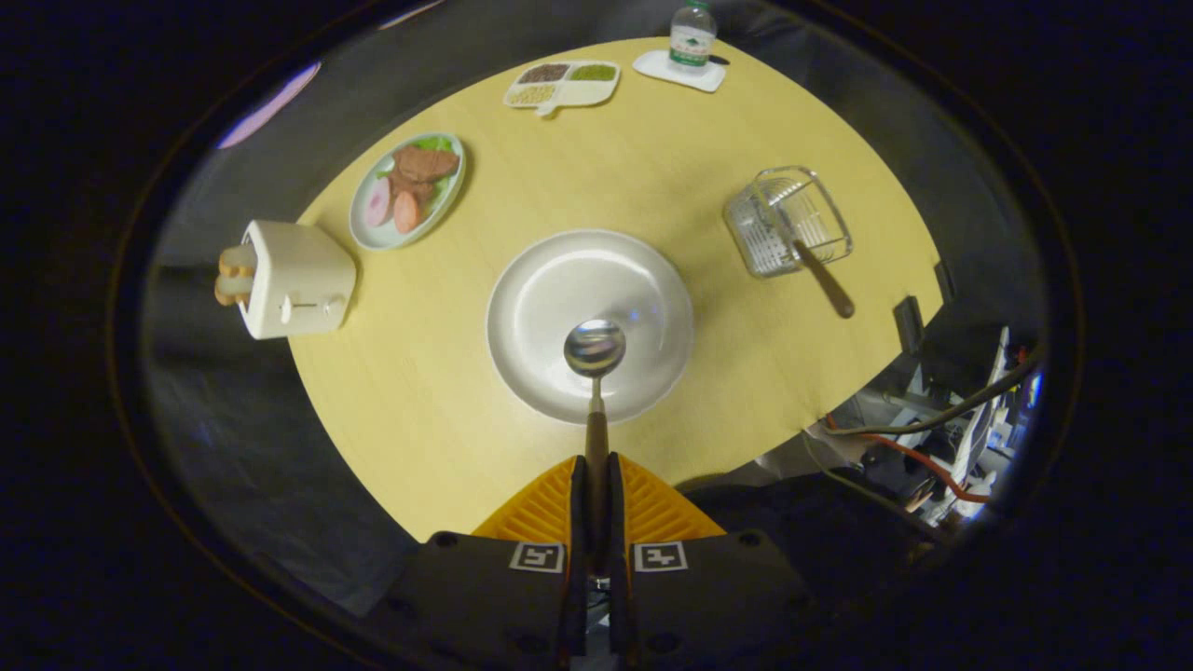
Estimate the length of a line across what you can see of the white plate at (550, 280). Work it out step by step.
Real size ≈ 21.0 cm
Edge pixels: (486, 326), (694, 326)
Size in the image = 694 − 486 = 208 px
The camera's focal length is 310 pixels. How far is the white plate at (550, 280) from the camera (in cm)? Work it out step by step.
Depth = focal length × real size / size in the image = 310 × 21.0 / 208 = 31.3 cm
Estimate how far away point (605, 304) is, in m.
0.308
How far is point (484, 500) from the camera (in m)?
0.363
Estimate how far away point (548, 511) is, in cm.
9.1
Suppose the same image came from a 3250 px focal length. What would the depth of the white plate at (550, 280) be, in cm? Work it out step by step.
Depth = focal length × real size / size in the image = 3250 × 21.0 / 208 = 328.1 cm
